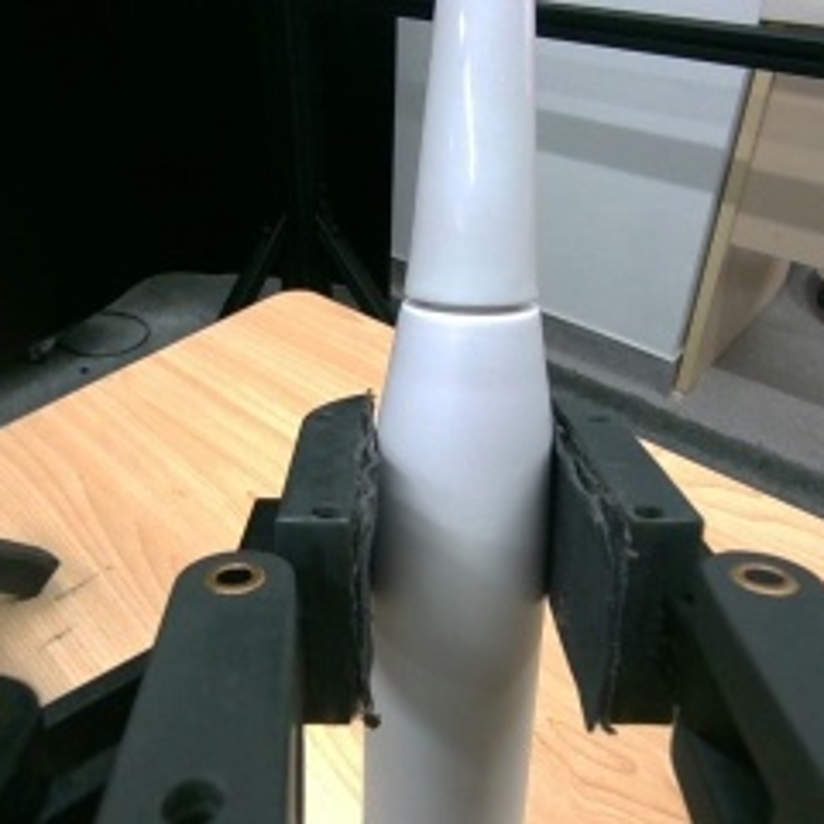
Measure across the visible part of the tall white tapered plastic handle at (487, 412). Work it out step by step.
Actual span: about 2.0 cm
Opposite edges: (383, 409), (547, 415)
Apparent span = sqrt((547 - 383)^2 + (415 - 409)^2) = 164 px
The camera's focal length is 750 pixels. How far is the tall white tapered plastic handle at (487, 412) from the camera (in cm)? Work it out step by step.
Distance = focal length * actual span / apparent span = 750 * 2.0 / 164 = 9.1 cm
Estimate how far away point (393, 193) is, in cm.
159.2
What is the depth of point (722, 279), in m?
1.359
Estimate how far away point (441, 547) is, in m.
0.090
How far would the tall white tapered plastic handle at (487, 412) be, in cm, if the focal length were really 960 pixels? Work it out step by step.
Distance = focal length * actual span / apparent span = 960 * 2.0 / 164 = 11.7 cm
